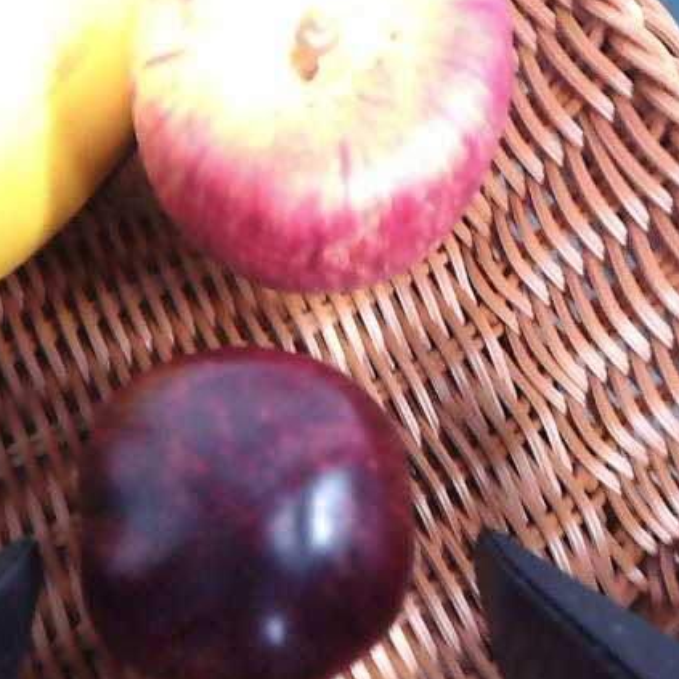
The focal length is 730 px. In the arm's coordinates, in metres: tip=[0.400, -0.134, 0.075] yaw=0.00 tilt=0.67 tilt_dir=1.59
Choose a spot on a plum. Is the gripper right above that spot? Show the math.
Plum: pixel (244, 522)
Spot straight below the gripper: (266, 553)
Offset right in the picture ≈ -0.003 m
Offset up in the picture ≈ 0.002 m
Picture right, in the arm's axes = (cos(yaw), sin(yaw)) = (cos(0.00), sin(0.00)) = (1.000, 0.000)
Picture up, in the arm's axes = (-sin(yaw), cos(yaw)) = (0.000, 1.000)
Move = offset right * picture right + offset up * picture up = -0.003 * (1.000, 0.000) + 0.002 * (0.000, 1.000) = (-0.003, 0.002) m
Goal = tip + move = (0.400, -0.134) + (-0.003, 0.002) = (0.397, -0.132) m
Length of the move = sqrt((-0.003)^2 + 0.002^2) = 0.004 m
Lined up (within 0.02 m)? 0.004 < 0.02, so yes
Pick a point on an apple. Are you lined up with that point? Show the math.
Apple: pixel (320, 130)
Spot straight below the gripper: (266, 553)
Offset right in the picture ≈ 0.009 m
Offset up in the picture ≈ 0.062 m
Picture right, in the arm's axes = (cos(yaw), sin(yaw)) = (cos(0.00), sin(0.00)) = (1.000, 0.000)
Picture up, in the arm's axes = (-sin(yaw), cos(yaw)) = (0.000, 1.000)
Move = offset right * picture right + offset up * picture up = 0.009 * (1.000, 0.000) + 0.062 * (0.000, 1.000) = (0.009, 0.062) m
Goal = tip + move = (0.400, -0.134) + (0.009, 0.062) = (0.409, -0.072) m
Length of the move = sqrt(0.009^2 + 0.062^2) = 0.063 m
Lined up (within 0.02 m)? 0.063 >= 0.02, so no
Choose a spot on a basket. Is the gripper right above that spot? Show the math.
Basket: pixel (569, 379)
Spot straight below the gripper: (266, 553)
Offset right in the picture ≈ 0.066 m
Offset up in the picture ≈ 0.039 m
Picture right, in the arm's axes = (cos(yaw), sin(yaw)) = (cos(0.00), sin(0.00)) = (1.000, 0.000)
Picture up, in the arm's axes = (-sin(yaw), cos(yaw)) = (0.000, 1.000)
Move = offset right * picture right + offset up * picture up = 0.066 * (1.000, 0.000) + 0.039 * (0.000, 1.000) = (0.066, 0.039) m
Goal = tip + move = (0.400, -0.134) + (0.066, 0.039) = (0.466, -0.095) m
Length of the move = sqrt(0.066^2 + 0.039^2) = 0.077 m
Lined up (within 0.02 m)? 0.077 >= 0.02, so no
